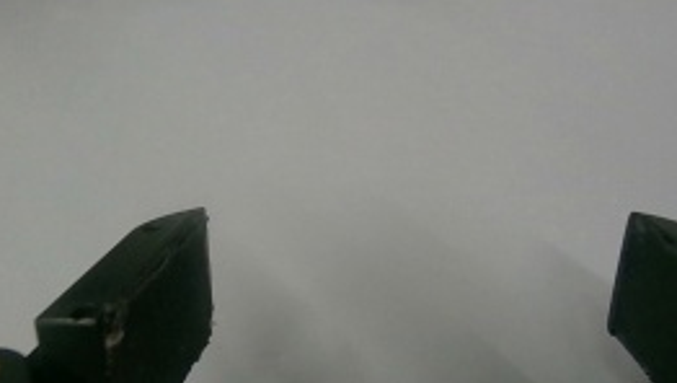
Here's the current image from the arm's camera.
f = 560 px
The spot at pixel (47, 239) and the spot at pixel (445, 353) differ in depth, and the closer of them is the spot at pixel (445, 353).
The scene depth at the spot at pixel (665, 146) is 180 millimeters.
From where the picture was taken, the spot at pixel (585, 71) is about 206 millimeters away.
From the viewpoint of this photo, the spot at pixel (308, 223) is 169 millimeters away.
The straight-line distance between the spot at pixel (319, 19) and the spot at pixel (308, 223) is 102 millimeters.
Between the spot at pixel (319, 19) and the spot at pixel (228, 236), the one that lies farther from the camera is the spot at pixel (319, 19).
The spot at pixel (585, 71) and the spot at pixel (445, 353) are 125 millimeters apart.
